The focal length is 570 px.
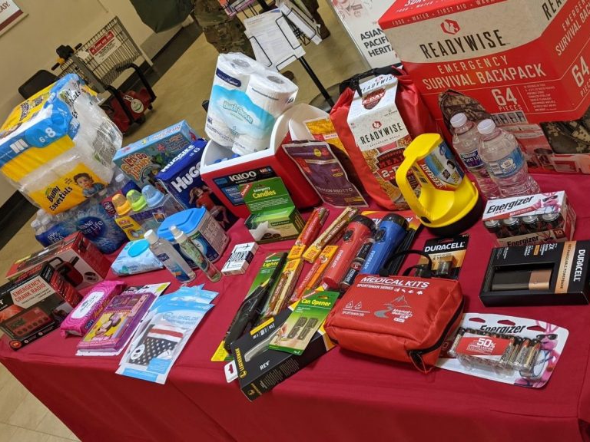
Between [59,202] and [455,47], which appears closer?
[455,47]

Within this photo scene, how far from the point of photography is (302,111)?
1793 millimetres

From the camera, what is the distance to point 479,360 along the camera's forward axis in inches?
41.7

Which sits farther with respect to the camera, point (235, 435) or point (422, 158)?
point (235, 435)

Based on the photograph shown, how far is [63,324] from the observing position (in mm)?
2066

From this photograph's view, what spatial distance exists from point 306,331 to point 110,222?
4.21 feet

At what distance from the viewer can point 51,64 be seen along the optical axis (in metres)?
6.56

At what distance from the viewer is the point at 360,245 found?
5.04 ft

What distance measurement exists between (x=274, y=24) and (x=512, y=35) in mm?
1833

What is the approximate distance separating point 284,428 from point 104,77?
537cm

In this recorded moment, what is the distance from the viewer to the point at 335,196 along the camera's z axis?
5.76ft

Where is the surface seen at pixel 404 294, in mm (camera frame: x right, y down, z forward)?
(230, 154, 1192)

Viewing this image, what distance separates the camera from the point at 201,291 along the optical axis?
1.81m

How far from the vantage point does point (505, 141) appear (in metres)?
1.26

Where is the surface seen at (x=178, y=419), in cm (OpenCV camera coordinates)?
(-37, 64, 185)

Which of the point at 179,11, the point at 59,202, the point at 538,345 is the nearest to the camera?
the point at 538,345

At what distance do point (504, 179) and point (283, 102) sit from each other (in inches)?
30.9

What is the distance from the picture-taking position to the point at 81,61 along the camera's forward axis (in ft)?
19.1

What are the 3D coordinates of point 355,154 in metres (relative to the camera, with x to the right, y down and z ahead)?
(0.16, -0.18, 1.55)

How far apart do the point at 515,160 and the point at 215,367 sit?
924mm

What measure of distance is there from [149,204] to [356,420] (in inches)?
44.0

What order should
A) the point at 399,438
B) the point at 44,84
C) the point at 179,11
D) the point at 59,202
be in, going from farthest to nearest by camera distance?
the point at 44,84 → the point at 179,11 → the point at 59,202 → the point at 399,438

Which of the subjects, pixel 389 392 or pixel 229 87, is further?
pixel 229 87
